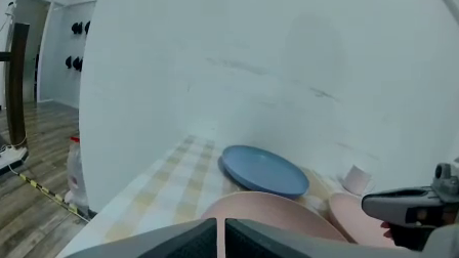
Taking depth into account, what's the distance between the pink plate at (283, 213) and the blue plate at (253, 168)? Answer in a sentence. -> It comes to 18.8 cm.
